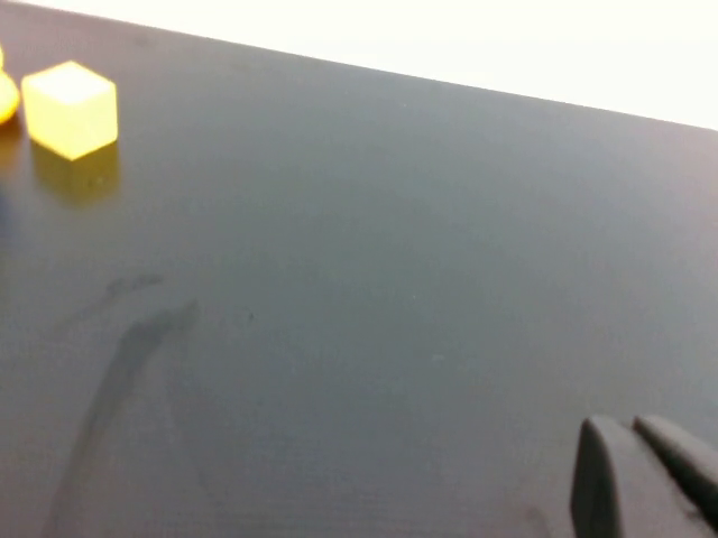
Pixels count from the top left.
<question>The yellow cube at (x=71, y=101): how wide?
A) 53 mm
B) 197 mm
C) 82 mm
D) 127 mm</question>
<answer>A)</answer>
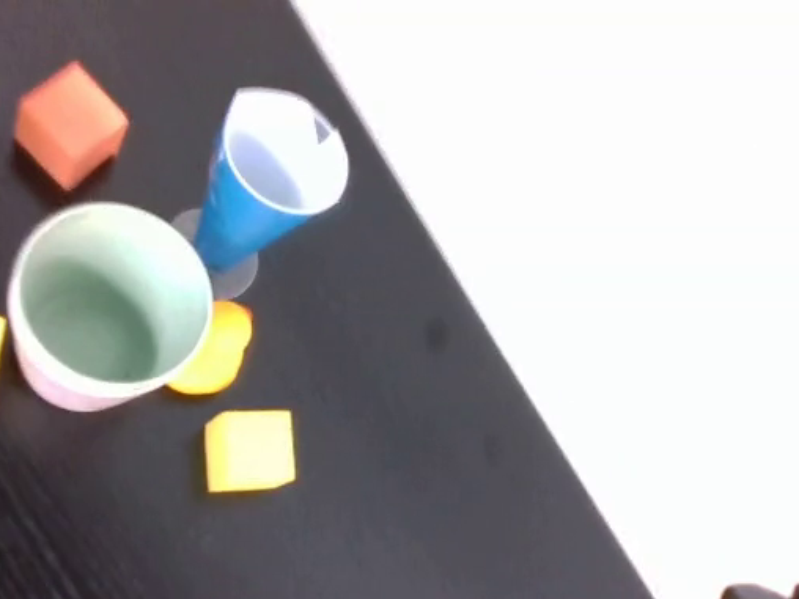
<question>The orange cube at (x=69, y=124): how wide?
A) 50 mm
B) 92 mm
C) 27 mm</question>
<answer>A)</answer>
